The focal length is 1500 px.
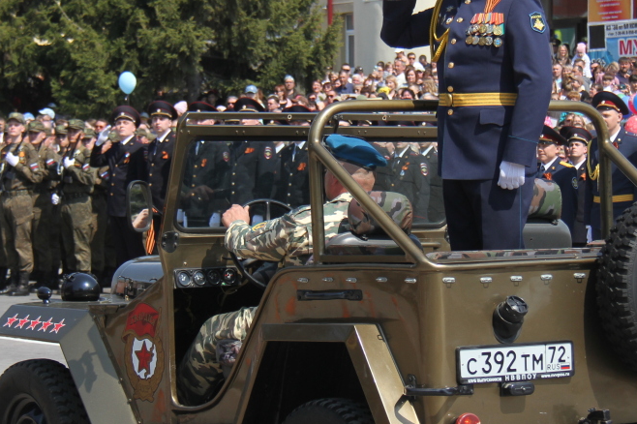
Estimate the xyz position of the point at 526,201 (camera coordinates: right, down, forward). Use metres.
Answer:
(0.83, -0.04, 5.99)

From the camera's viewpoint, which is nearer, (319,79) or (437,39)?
(437,39)

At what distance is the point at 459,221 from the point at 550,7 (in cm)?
3122

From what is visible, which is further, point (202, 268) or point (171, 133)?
point (171, 133)

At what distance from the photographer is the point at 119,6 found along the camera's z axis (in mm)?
33683

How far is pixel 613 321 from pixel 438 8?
5.34 ft

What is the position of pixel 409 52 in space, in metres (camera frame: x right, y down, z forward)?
(1.82, -3.17, 29.95)

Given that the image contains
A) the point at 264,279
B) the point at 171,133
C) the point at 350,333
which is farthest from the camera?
the point at 171,133

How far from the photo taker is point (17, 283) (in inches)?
752

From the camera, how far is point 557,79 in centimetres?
2281

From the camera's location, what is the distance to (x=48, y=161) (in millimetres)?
18548

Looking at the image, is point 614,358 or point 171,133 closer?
point 614,358

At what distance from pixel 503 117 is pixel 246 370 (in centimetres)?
140

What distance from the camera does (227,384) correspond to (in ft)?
19.3

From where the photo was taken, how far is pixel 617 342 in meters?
5.27

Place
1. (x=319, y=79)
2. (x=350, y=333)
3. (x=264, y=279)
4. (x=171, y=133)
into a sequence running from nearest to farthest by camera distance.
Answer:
1. (x=350, y=333)
2. (x=264, y=279)
3. (x=171, y=133)
4. (x=319, y=79)

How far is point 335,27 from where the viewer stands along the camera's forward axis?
114 feet

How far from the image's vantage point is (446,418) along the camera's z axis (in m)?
5.07

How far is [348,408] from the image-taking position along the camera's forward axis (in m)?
5.30

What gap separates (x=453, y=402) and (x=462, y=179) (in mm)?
1090

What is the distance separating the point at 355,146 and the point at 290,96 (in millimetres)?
20524

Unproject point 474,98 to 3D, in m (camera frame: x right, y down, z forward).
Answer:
(0.61, -0.45, 5.88)

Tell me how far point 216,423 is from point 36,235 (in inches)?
526
